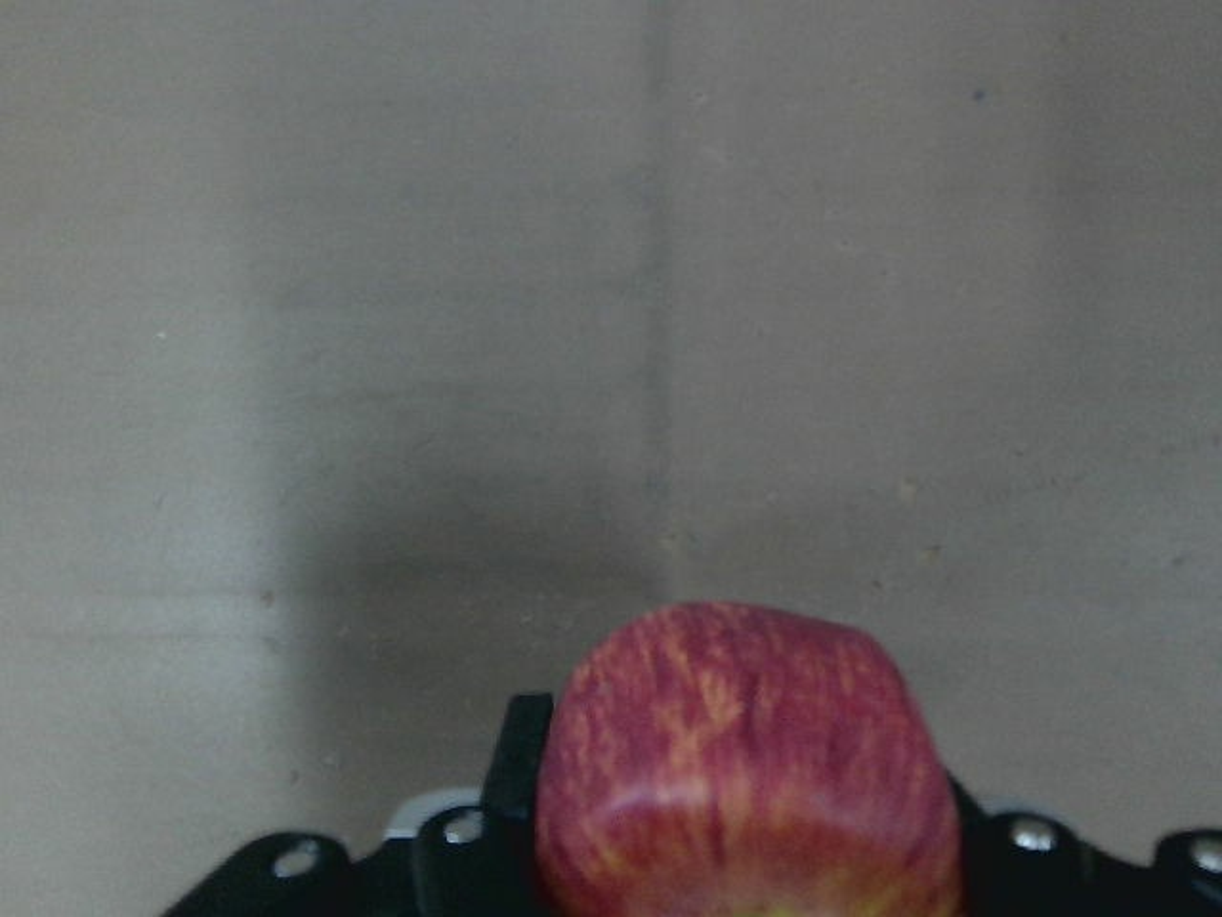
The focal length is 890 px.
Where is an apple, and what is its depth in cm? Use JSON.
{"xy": [739, 765], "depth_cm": 11.0}
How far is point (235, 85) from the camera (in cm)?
17.8
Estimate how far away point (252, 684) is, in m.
0.193
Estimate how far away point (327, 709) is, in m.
0.193
